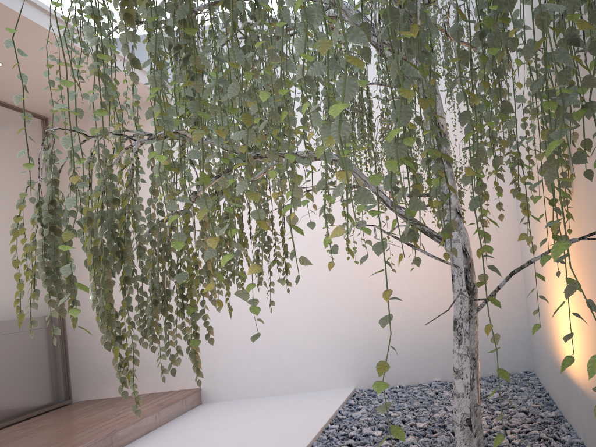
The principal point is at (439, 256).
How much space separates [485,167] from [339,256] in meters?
1.42

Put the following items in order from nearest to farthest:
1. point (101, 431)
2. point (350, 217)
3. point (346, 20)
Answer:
point (350, 217)
point (346, 20)
point (101, 431)

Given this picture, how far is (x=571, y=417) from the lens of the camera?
2.64m

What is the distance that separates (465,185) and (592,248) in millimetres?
1041

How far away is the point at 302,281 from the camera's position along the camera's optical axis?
4.11 meters

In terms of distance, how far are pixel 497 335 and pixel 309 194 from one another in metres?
0.59

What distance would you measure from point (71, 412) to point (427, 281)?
9.52 ft

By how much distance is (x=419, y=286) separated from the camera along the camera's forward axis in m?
4.06

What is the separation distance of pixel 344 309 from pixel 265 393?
3.16 feet

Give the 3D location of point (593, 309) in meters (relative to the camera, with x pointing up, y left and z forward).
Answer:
(-0.07, -0.21, 0.64)

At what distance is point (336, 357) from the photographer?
409 centimetres

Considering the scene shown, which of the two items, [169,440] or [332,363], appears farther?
[332,363]

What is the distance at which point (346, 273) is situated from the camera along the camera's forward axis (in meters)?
4.09

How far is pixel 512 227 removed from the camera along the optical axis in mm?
4034

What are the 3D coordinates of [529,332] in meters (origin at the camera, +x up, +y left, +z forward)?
(-0.62, -0.78, 4.02)

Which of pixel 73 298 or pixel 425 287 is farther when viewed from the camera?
pixel 425 287

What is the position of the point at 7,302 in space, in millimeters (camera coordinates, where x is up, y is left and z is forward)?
(-350, 3223, 3693)

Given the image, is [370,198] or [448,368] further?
[448,368]

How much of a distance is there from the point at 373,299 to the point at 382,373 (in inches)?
128

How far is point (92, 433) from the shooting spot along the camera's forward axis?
3056 millimetres

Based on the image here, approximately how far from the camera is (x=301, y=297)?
4108mm

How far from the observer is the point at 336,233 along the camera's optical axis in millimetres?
672

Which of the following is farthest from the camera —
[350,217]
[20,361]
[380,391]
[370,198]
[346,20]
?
[20,361]
